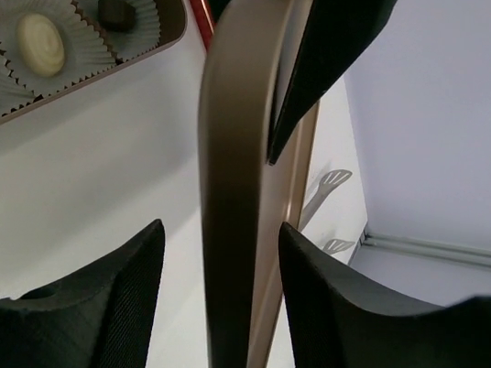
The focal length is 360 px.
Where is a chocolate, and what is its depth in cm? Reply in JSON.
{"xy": [116, 14], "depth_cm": 25.4}
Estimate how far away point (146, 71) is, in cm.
30.3
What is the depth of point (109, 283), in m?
0.084
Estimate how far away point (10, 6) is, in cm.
20.2
